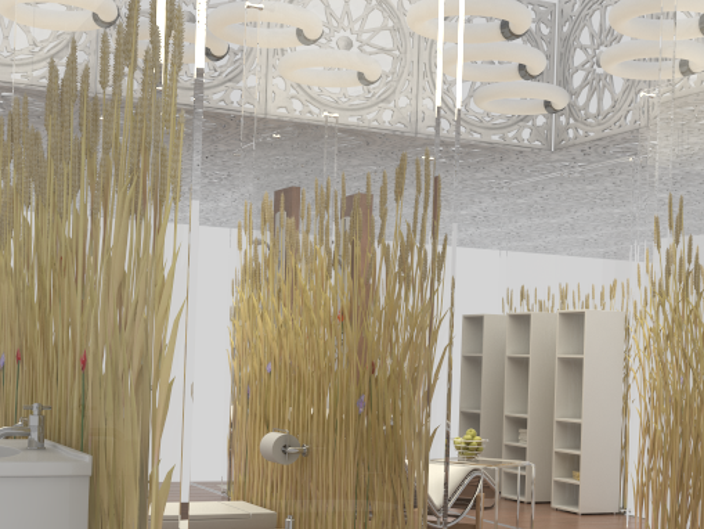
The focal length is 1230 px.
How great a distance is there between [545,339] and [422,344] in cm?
580

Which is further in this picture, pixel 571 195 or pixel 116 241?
pixel 571 195

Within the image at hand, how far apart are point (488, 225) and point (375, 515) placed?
446 inches

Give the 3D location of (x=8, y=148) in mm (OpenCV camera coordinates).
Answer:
(-936, -313, 3386)

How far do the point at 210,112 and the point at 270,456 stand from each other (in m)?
4.75

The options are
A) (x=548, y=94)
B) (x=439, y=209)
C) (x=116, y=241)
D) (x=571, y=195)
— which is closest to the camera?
(x=116, y=241)

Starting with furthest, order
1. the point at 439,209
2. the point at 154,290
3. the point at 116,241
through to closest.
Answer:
the point at 439,209 → the point at 116,241 → the point at 154,290

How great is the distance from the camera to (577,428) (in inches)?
358

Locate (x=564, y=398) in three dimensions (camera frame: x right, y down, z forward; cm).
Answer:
(158, 99, 906)

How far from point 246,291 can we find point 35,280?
235 cm

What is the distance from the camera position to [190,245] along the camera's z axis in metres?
2.07

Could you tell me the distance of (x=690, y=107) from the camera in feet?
15.2

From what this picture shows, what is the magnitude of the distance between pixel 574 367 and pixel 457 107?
5.58 m

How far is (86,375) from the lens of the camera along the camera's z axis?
2.40 metres

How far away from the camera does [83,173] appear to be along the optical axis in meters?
2.51

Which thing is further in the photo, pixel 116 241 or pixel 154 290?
pixel 116 241

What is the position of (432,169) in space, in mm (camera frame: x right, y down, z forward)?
(247, -290, 3807)

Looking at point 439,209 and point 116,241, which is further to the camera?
point 439,209

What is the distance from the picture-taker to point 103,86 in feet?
7.85

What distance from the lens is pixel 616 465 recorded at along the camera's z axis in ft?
28.9

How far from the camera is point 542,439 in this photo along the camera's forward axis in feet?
30.8

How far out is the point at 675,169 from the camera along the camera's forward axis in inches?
184

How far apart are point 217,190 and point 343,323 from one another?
8.75 m
